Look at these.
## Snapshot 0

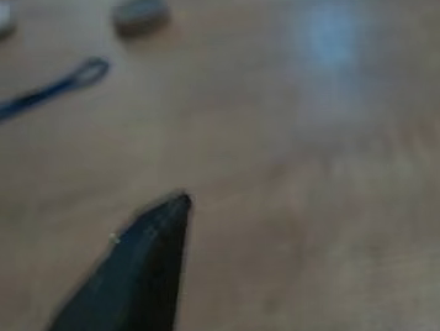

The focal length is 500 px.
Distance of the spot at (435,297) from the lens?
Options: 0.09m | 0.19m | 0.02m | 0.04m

0.19m

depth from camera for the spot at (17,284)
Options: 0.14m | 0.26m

0.26m

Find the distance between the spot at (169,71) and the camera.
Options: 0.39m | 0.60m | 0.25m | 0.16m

0.39m

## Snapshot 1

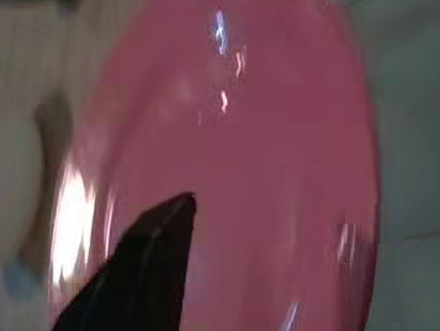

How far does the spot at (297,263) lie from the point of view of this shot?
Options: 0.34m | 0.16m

0.16m

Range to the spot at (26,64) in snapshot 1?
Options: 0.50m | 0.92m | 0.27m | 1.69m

0.50m

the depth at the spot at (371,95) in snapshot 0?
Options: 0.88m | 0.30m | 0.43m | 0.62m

0.30m

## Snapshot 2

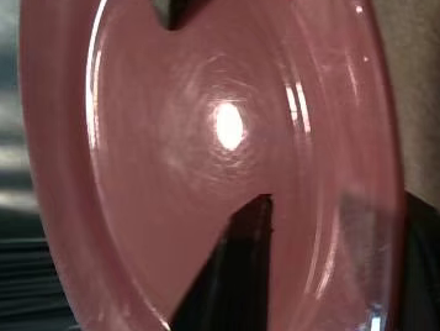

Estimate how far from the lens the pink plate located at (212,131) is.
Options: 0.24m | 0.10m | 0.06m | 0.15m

0.15m

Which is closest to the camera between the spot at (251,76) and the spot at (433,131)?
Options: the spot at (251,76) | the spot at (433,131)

the spot at (251,76)

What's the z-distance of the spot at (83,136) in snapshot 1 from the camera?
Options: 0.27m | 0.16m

0.27m

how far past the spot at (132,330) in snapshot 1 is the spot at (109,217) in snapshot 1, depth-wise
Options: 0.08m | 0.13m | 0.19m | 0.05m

0.19m

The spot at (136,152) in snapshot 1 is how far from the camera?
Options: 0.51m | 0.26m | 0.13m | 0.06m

0.26m

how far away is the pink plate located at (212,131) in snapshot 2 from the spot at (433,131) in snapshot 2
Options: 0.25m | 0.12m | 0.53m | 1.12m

0.12m

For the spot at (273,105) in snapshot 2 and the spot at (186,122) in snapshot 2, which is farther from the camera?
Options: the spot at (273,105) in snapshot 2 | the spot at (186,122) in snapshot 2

the spot at (186,122) in snapshot 2

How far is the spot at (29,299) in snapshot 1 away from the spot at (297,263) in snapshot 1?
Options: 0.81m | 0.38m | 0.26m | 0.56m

0.26m

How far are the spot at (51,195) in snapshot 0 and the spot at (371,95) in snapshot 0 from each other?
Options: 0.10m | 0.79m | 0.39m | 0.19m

0.19m

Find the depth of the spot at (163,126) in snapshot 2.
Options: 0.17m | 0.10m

0.17m

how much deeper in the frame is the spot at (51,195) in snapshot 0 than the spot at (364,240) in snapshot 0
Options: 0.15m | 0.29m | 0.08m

0.08m

